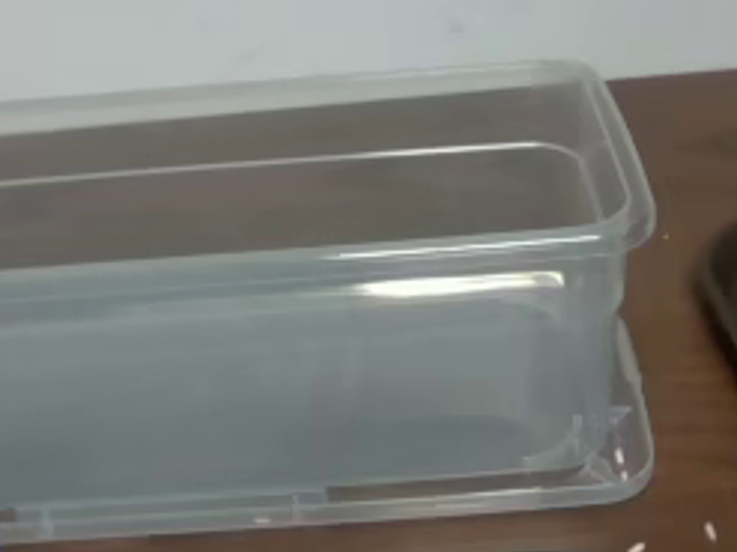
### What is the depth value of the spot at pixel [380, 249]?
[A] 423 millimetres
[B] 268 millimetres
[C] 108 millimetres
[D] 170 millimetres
[B] 268 millimetres

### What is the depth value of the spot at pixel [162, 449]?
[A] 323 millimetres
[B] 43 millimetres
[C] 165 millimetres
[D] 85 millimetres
[A] 323 millimetres

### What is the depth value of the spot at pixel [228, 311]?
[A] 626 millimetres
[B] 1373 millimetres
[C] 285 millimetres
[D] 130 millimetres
[C] 285 millimetres

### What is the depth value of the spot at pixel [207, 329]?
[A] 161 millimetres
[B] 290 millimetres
[B] 290 millimetres

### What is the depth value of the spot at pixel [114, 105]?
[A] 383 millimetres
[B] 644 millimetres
[A] 383 millimetres

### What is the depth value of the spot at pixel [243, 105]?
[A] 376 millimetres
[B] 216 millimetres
[A] 376 millimetres

